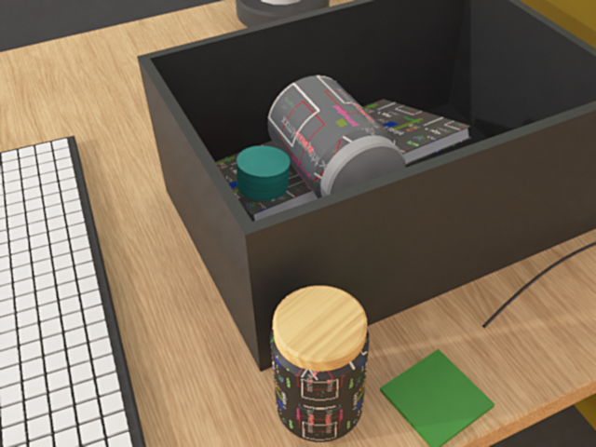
The z-distance from the camera to point <264, 267> is 48.0 cm.
For the jar seen at <319, 362> versus the tile seen at <437, 399>, the deeper object is the tile.
A straight line from the cylinder seen at <263, 173> to point <538, 438> would be 109.6 cm long.
